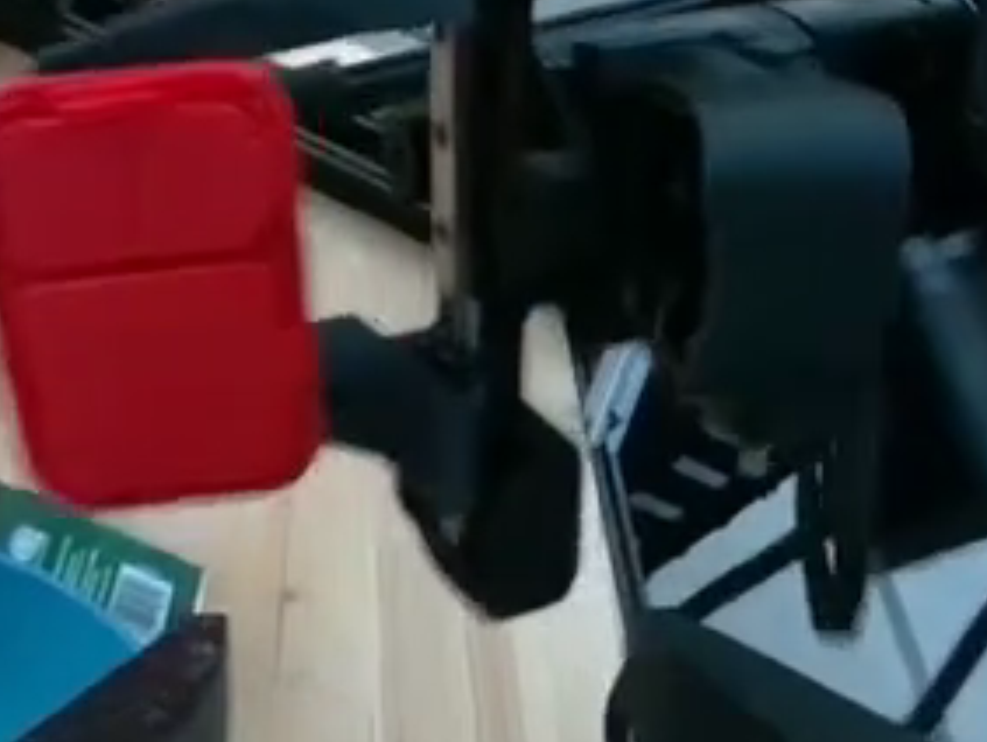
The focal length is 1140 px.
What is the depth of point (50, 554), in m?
0.363
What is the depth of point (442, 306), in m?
0.239
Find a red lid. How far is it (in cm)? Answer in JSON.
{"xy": [127, 166], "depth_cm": 15.5}
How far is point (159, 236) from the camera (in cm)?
15.9
